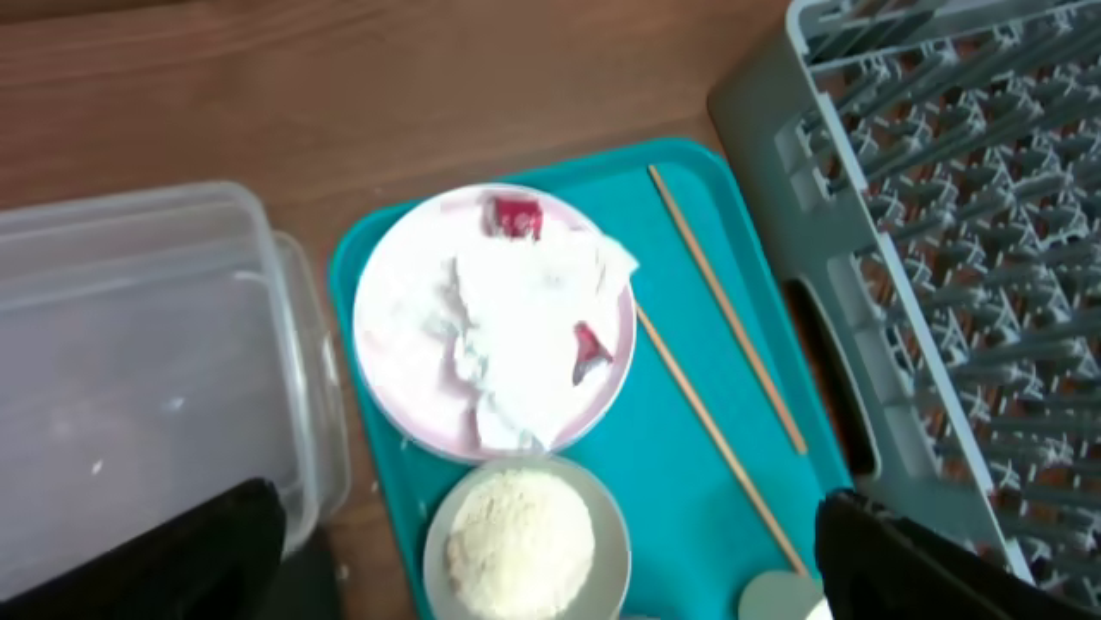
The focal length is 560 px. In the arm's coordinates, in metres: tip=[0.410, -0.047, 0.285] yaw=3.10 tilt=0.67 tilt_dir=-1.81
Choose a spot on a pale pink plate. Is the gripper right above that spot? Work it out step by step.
Pale pink plate: pixel (418, 393)
Spot straight below the gripper: (485, 450)
Gap right in the image ≈ -0.044 m
Gap up in the image ≈ 0.035 m
Image right, in the arm's axes = (cos(yaw), sin(yaw)) = (cos(3.10), sin(3.10)) = (-0.999, 0.042)
Image up, in the arm's axes = (-sin(yaw), cos(yaw)) = (-0.042, -0.999)
Move = gap right * image right + gap up * image up = -0.044 * (-0.999, 0.042) + 0.035 * (-0.042, -0.999) = (0.042, -0.037) m
Target = tip + move = (0.410, -0.047) + (0.042, -0.037) = (0.452, -0.084) m
Length of the move = sqrt(0.042^2 + (-0.037)^2) = 0.056 m
Lined up (within 0.02 m)? 0.056 >= 0.02, so no
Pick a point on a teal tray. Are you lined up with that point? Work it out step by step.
Teal tray: pixel (701, 541)
Spot straight below the gripper: (485, 450)
Gap right in the image ≈ 0.151 m
Gap up in the image ≈ -0.064 m
Image right, in the arm's axes = (cos(yaw), sin(yaw)) = (cos(3.10), sin(3.10)) = (-0.999, 0.042)
Image up, in the arm's axes = (-sin(yaw), cos(yaw)) = (-0.042, -0.999)
Move = gap right * image right + gap up * image up = 0.151 * (-0.999, 0.042) + (-0.064) * (-0.042, -0.999) = (-0.148, 0.070) m
Target = tip + move = (0.410, -0.047) + (-0.148, 0.070) = (0.262, 0.023) m
Length of the move = sqrt((-0.148)^2 + 0.070^2) = 0.164 m
Lined up (within 0.02 m)? 0.164 >= 0.02, so no
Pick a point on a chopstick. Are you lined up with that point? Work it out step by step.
Chopstick: pixel (659, 183)
Spot straight below the gripper: (485, 450)
Gap right in the image ≈ 0.129 m
Gap up in the image ≈ 0.197 m
Image right, in the arm's axes = (cos(yaw), sin(yaw)) = (cos(3.10), sin(3.10)) = (-0.999, 0.042)
Image up, in the arm's axes = (-sin(yaw), cos(yaw)) = (-0.042, -0.999)
Move = gap right * image right + gap up * image up = 0.129 * (-0.999, 0.042) + 0.197 * (-0.042, -0.999) = (-0.137, -0.191) m
Target = tip + move = (0.410, -0.047) + (-0.137, -0.191) = (0.273, -0.238) m
Length of the move = sqrt((-0.137)^2 + (-0.191)^2) = 0.235 m
Lined up (within 0.02 m)? 0.235 >= 0.02, so no
